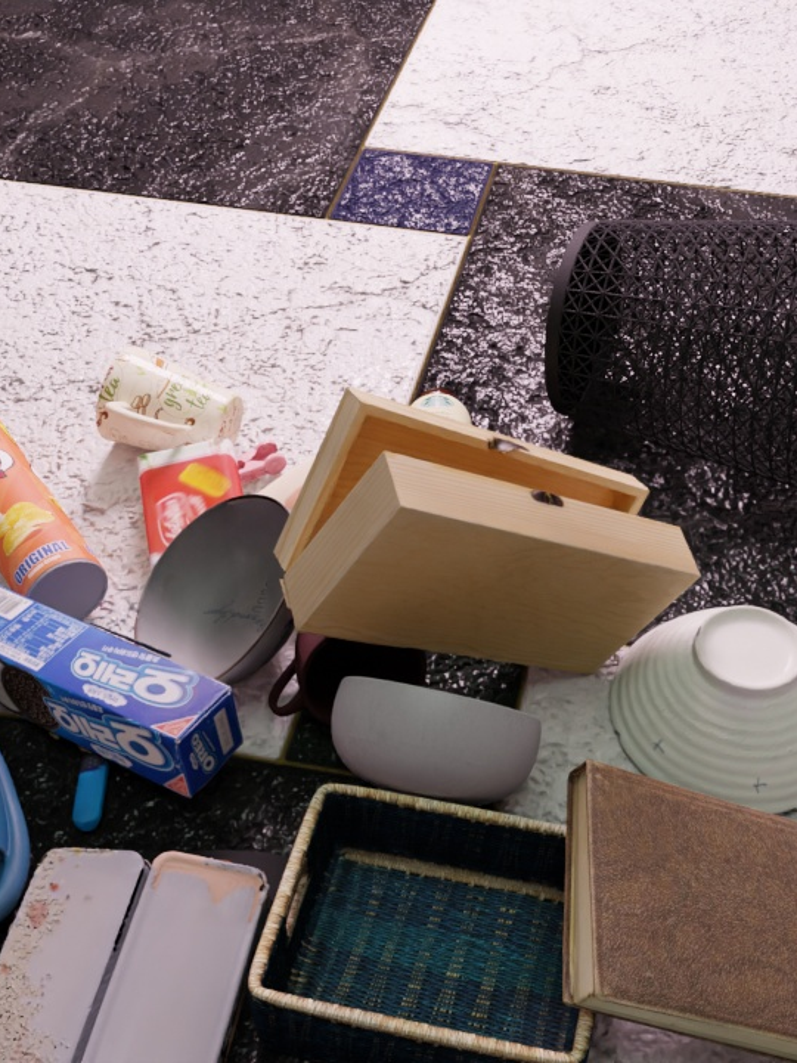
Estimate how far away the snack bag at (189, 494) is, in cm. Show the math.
Edge pixels: (155, 451), (155, 563)
True size parallel to the image plane ~ 8.6 cm
Size in pixels = 563 - 451 = 112 px
Focal length ~ 1350 px
Depth = focal length * true size / size in pixels = 1350 * 8.6 / 112 = 103.7 cm
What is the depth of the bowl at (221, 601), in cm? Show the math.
Edge pixels: (232, 497), (231, 684)
True size parallel to the image plane ~ 13.1 cm
Size in pixels = sqrt((232 - 231)**2 + (684 - 497)**2) = 187 px
Depth = focal length * true size / size in pixels = 1350 * 13.1 / 187 = 94.6 cm
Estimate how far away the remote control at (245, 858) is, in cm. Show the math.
Edge pixels: (191, 855), (268, 907)
True size parallel to the image plane ~ 5.7 cm
Size in pixels = sqrt((268 - 191)**2 + (907 - 855)**2) = 93 px
Depth = focal length * true size / size in pixels = 1350 * 5.7 / 93 = 82.7 cm
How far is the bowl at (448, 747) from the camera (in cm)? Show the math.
Edge pixels: (330, 721), (536, 761)
True size parallel to the image plane ~ 13.2 cm
Size in pixels = sqrt((536 - 330)**2 + (761 - 721)**2) = 210 px
Depth = focal length * true size / size in pixels = 1350 * 13.2 / 210 = 84.9 cm
